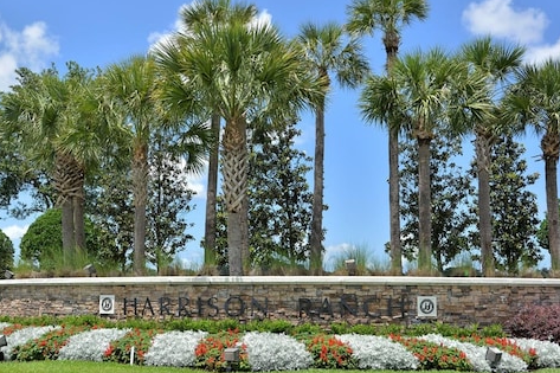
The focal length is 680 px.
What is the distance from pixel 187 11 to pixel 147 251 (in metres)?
11.6

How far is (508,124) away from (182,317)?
1001cm

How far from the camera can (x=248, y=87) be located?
48.0 feet

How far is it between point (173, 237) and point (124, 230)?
216 centimetres

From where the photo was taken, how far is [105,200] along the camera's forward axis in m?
30.1

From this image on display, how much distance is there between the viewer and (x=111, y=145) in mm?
19372

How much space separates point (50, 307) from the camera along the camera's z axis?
1692 centimetres

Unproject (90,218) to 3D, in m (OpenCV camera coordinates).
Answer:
(-8.62, 1.46, 30.86)

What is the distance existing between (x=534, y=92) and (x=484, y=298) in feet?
21.8

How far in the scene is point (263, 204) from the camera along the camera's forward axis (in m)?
28.0

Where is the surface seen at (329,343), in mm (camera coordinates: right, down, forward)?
(835, 2646, 11316)

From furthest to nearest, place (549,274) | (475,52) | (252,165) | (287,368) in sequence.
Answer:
1. (252,165)
2. (475,52)
3. (549,274)
4. (287,368)

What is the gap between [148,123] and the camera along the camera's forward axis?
17444 mm

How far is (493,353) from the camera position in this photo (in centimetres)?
1053

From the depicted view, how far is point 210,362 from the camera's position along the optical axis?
10.9m

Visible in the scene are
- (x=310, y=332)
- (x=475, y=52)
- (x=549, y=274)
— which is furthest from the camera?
(x=475, y=52)

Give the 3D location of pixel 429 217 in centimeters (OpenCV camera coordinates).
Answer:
(393, 81, 1778)

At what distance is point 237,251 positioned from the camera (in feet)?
49.0

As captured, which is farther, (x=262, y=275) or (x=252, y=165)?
(x=252, y=165)

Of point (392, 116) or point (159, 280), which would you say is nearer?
point (159, 280)

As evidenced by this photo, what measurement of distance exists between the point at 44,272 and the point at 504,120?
12.9 meters

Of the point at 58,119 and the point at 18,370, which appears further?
the point at 58,119

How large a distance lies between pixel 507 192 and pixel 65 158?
17.6m
